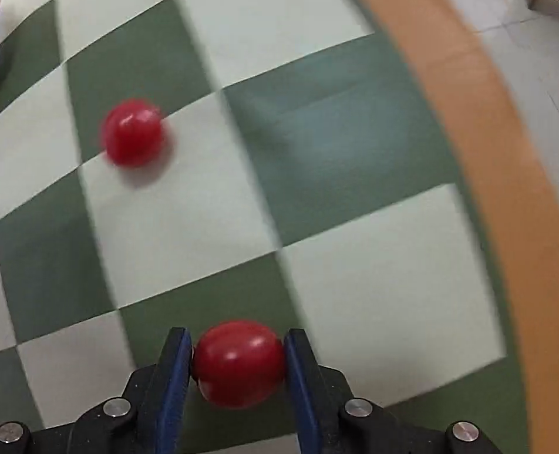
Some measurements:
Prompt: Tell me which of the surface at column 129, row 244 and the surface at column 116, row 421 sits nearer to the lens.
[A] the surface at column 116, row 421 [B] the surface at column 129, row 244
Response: A

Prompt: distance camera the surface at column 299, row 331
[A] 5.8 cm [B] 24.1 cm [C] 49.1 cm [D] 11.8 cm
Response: D

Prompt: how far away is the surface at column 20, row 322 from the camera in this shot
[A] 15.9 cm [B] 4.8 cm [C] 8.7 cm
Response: A

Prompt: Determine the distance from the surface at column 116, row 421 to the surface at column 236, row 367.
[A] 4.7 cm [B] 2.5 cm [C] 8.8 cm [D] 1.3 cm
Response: A

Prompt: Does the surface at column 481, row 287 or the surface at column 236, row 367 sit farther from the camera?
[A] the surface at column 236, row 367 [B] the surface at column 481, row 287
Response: B

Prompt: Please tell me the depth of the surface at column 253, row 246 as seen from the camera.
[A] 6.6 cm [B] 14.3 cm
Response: B

